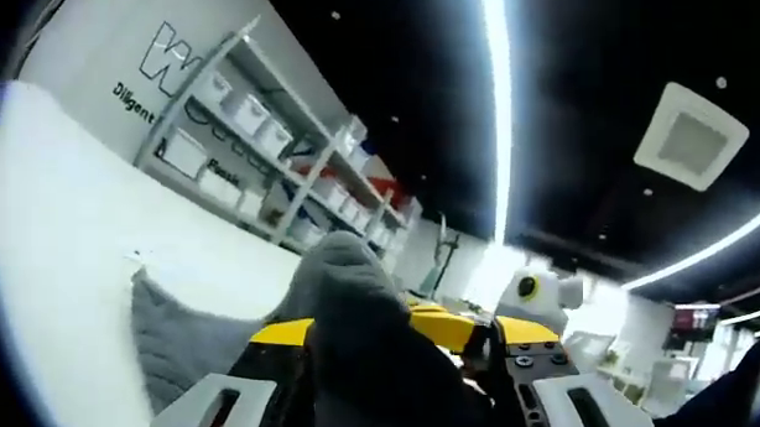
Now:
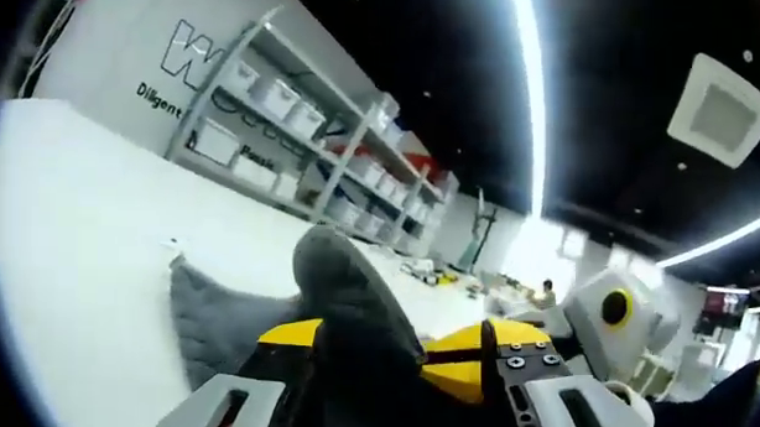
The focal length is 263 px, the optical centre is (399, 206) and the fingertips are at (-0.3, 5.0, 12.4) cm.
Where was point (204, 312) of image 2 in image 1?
[165, 328]
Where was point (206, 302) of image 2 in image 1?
[166, 318]
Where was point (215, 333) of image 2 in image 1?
[176, 349]
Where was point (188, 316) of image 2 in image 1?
[149, 331]
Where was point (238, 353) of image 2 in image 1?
[198, 369]
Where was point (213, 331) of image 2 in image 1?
[174, 347]
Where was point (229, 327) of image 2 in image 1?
[190, 344]
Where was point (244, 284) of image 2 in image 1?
[205, 303]
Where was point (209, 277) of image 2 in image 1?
[170, 294]
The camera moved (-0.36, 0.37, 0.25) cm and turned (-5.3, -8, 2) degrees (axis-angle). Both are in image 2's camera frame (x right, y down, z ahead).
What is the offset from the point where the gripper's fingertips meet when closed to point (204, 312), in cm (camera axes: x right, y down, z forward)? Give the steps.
Same point in image 1: (165, 328)
Lens distortion: too large to triangulate
Depth ≈ 16.0 cm
Right of the camera ≈ -16.1 cm
Down from the camera ≈ 8.8 cm
From the fingertips = (right, down, depth) - fingertips = (-16.1, 8.8, 16.0) - (-0.3, 5.0, 12.4) = (-15.8, 3.8, 3.6) cm
Is that point where the fingertips would close? no
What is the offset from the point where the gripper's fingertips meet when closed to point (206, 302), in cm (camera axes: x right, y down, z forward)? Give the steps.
Same point in image 1: (166, 318)
Lens distortion: too large to triangulate
Depth ≈ 17.5 cm
Right of the camera ≈ -17.2 cm
Down from the camera ≈ 8.6 cm
From the fingertips = (right, down, depth) - fingertips = (-17.2, 8.6, 17.5) - (-0.3, 5.0, 12.4) = (-16.9, 3.6, 5.1) cm
Is that point where the fingertips would close? no
